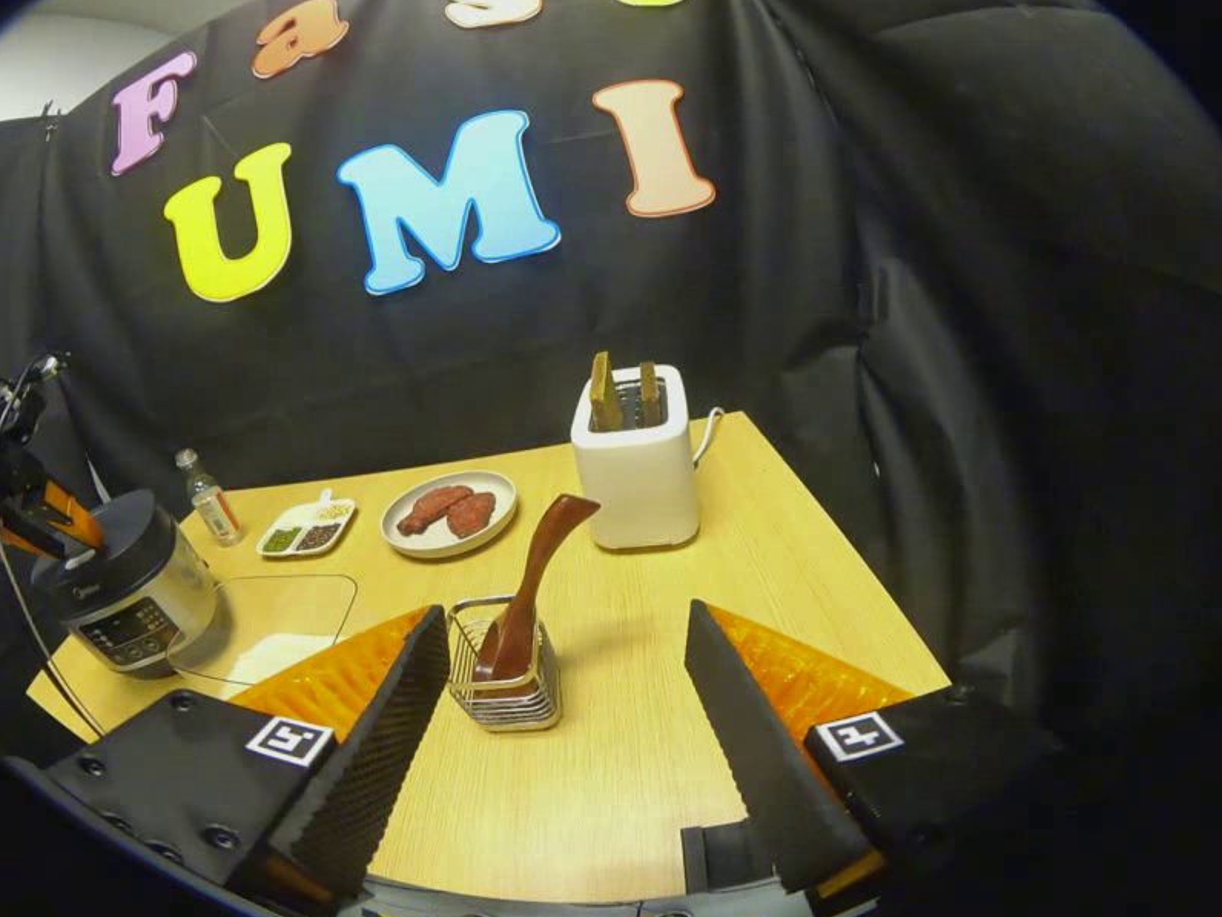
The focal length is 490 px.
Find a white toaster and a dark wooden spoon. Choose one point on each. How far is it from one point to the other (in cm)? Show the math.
White toaster: at (633, 463), depth ≈ 48.1 cm
Dark wooden spoon: at (504, 662), depth ≈ 30.4 cm
Gap across the image ≈ 18.1 cm
Depth gap = 48.1 - 30.4 = 17.7 cm
Distance = √(gap across the image² + depth gap²) = √(18.1² + 17.7²) = 25.3 cm
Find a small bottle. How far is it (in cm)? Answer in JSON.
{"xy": [203, 489], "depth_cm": 65.8}
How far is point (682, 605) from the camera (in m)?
0.421
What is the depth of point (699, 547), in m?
0.498
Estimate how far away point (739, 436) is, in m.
0.723
